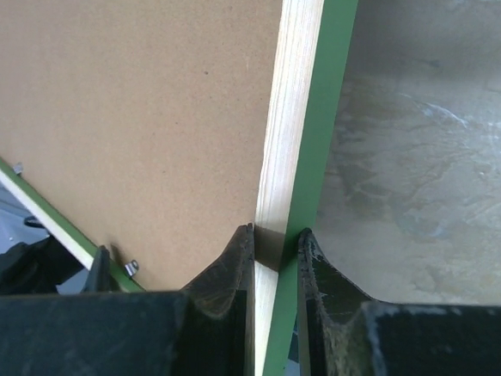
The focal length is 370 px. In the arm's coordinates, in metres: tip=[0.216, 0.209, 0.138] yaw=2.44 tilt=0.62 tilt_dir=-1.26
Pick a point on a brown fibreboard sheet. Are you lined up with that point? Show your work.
Brown fibreboard sheet: pixel (118, 52)
Spot straight below the gripper: (378, 137)
Offset right in the picture ≈ -0.118 m
Offset up in the picture ≈ 0.056 m
Picture right, in the arm's axes = (cos(yaw), sin(yaw)) = (cos(2.44), sin(2.44)) = (-0.764, 0.645)
Picture up, in the arm's axes = (-sin(yaw), cos(yaw)) = (-0.645, -0.764)
Move = offset right × picture right + offset up × picture up = -0.118 × (-0.764, 0.645) + 0.056 × (-0.645, -0.764) = (0.054, -0.119) m
New position = tip + move = (0.216, 0.209) + (0.054, -0.119) = (0.270, 0.090) m
Distance to move = √(0.054² + (-0.119)²) = 0.131 m
Lined up (within 0.02 m)? 0.131 ≥ 0.02, so no
